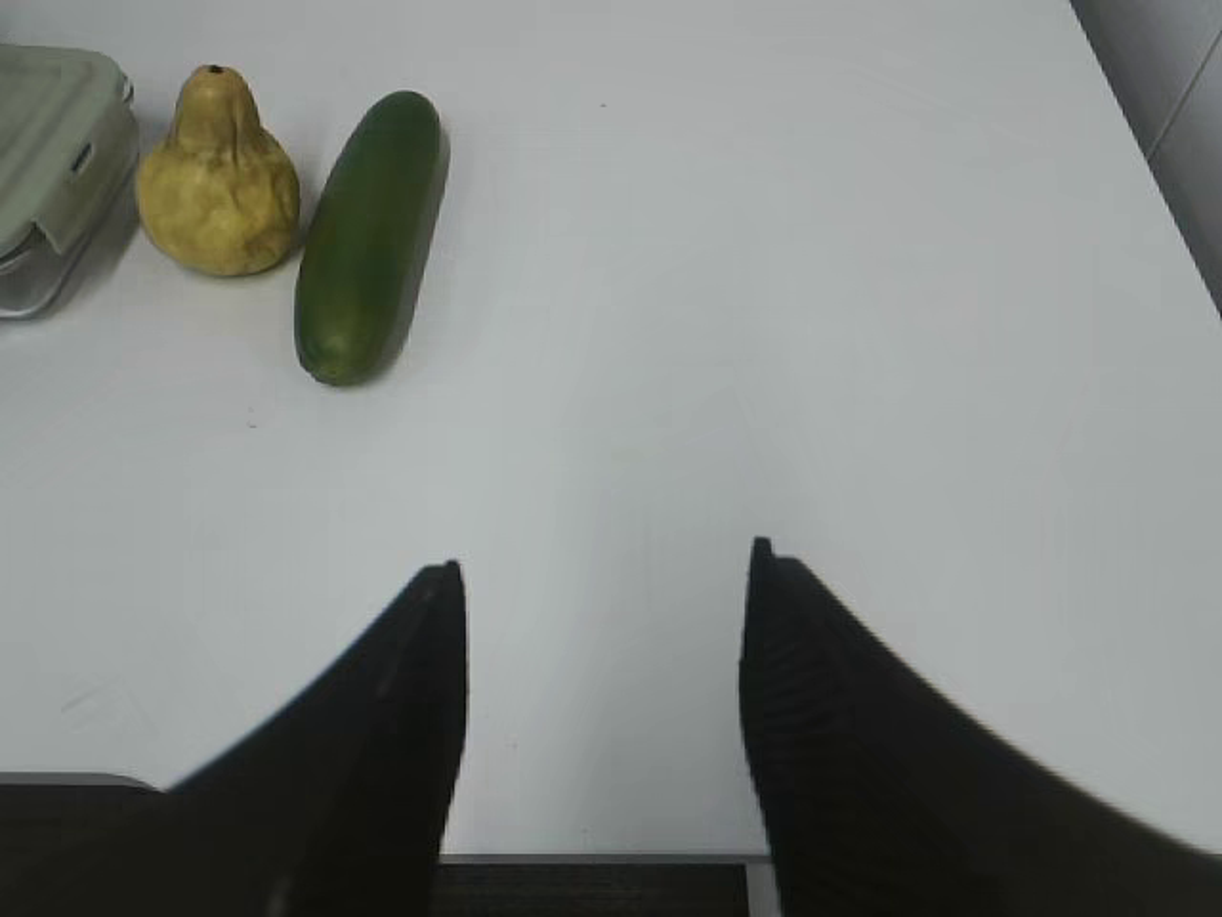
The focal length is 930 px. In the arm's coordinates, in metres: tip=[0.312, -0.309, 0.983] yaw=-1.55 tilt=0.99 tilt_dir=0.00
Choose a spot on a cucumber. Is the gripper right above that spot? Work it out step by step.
Cucumber: at (369, 232)
Where the gripper would land: (578, 861)
Error right in the image ~ -0.092 m
Error up in the image ~ 0.251 m
Image right, in the arm's axes = (cos(yaw), sin(yaw)) = (cos(-1.55), sin(-1.55)) = (0.021, -1.000)
Image up, in the arm's axes = (-sin(yaw), cos(yaw)) = (1.000, 0.021)
Move = error right * image right + error up * image up = -0.092 * (0.021, -1.000) + 0.251 * (1.000, 0.021) = (0.249, 0.097) m
Target = tip + move = (0.312, -0.309) + (0.249, 0.097) = (0.561, -0.212) m
Length of the move = sqrt(0.249**2 + 0.097**2) = 0.267 m
Lined up (within 0.02 m)? 0.267 >= 0.02, so no
